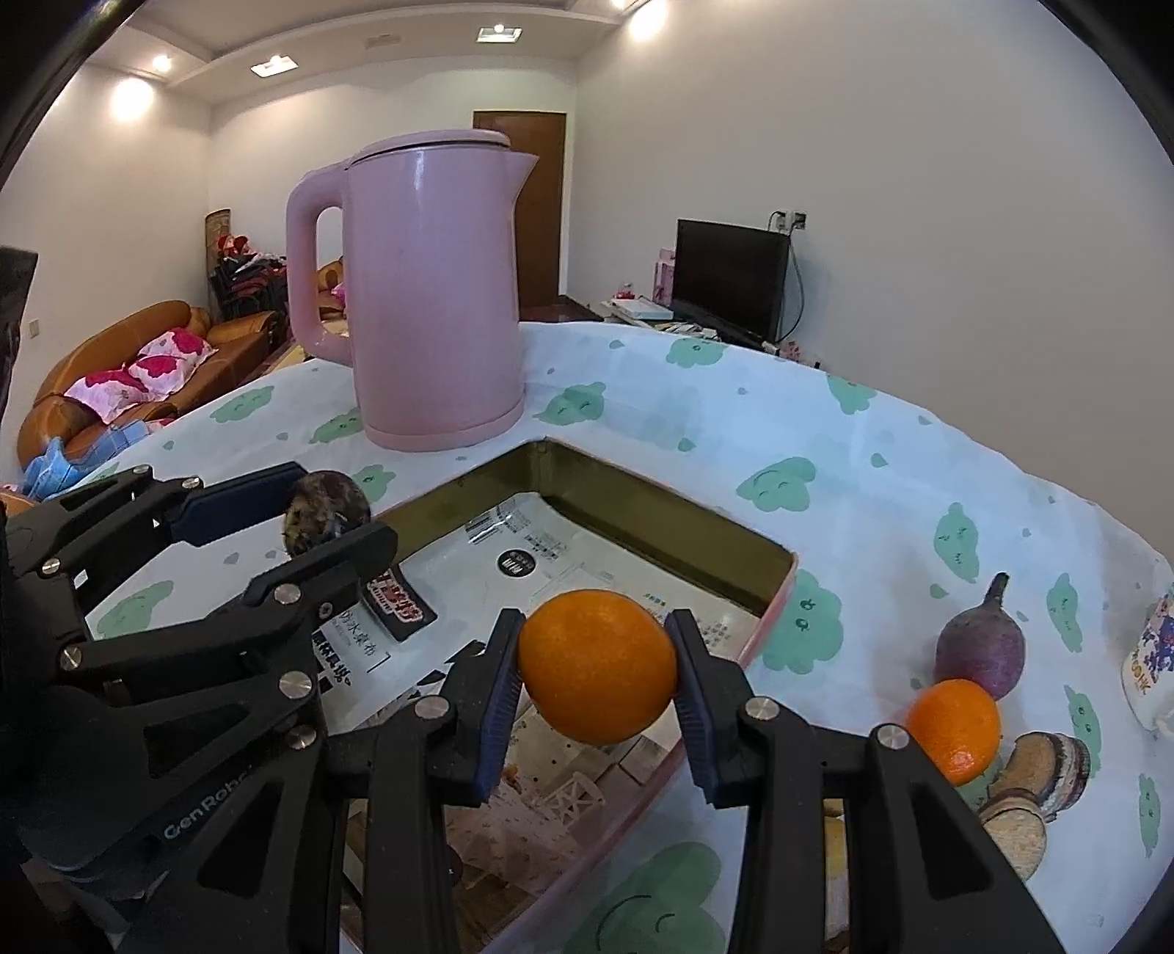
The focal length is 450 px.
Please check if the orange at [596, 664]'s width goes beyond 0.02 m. Yes.
